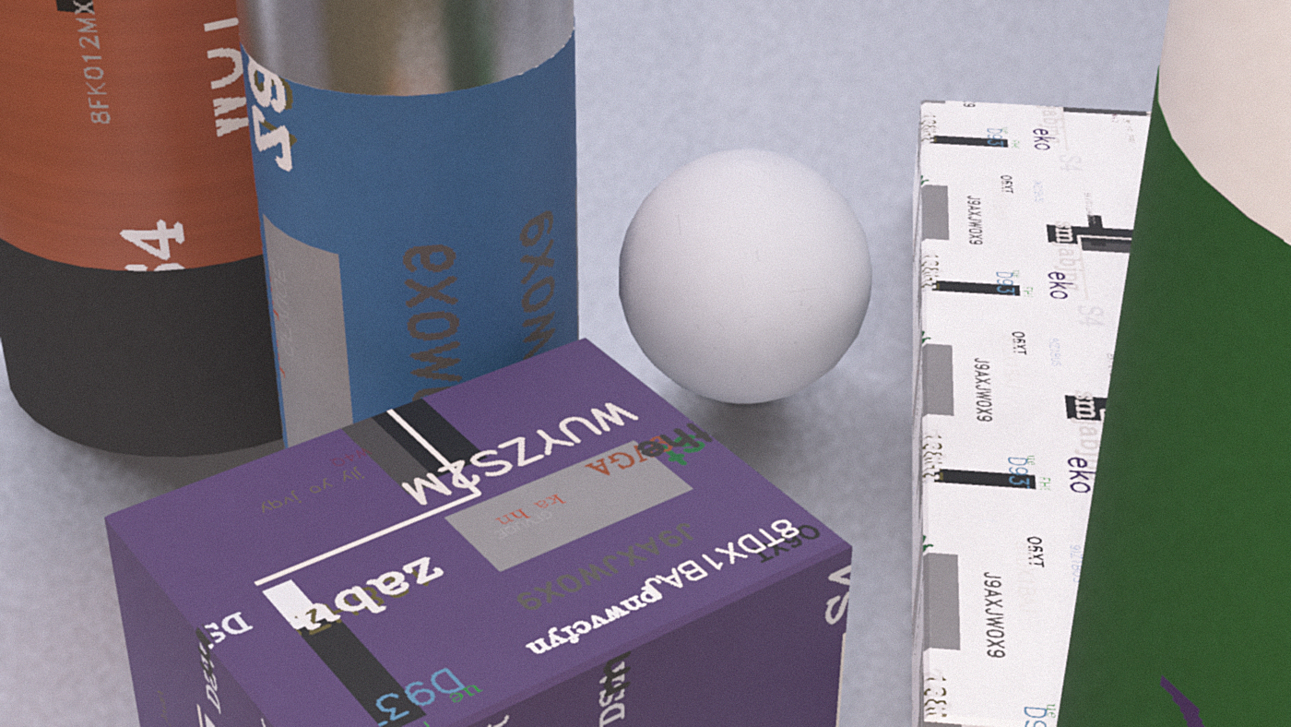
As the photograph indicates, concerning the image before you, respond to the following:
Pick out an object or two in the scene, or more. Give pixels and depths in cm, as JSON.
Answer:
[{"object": "ball", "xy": [745, 276], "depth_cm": 36.8}]

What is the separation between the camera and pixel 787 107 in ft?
1.663

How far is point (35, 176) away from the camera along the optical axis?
35.5cm

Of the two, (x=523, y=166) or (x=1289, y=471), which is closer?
(x=1289, y=471)

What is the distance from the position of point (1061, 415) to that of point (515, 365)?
9.6cm

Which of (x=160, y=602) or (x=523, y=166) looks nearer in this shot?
(x=160, y=602)

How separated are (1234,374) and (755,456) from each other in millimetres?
227

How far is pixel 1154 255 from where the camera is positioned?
0.169m

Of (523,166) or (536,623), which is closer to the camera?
(536,623)

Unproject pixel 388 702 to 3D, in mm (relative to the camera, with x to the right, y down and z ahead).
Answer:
(-32, 42, 259)

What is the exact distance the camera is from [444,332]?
1.050 feet

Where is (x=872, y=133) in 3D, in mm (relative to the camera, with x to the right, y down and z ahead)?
(54, -55, 495)

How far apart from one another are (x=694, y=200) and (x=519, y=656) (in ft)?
0.425

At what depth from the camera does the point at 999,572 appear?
31.7 cm

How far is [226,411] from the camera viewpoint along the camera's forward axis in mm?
380

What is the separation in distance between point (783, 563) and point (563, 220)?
0.074 meters

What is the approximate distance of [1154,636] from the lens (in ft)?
0.582

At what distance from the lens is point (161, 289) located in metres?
0.363
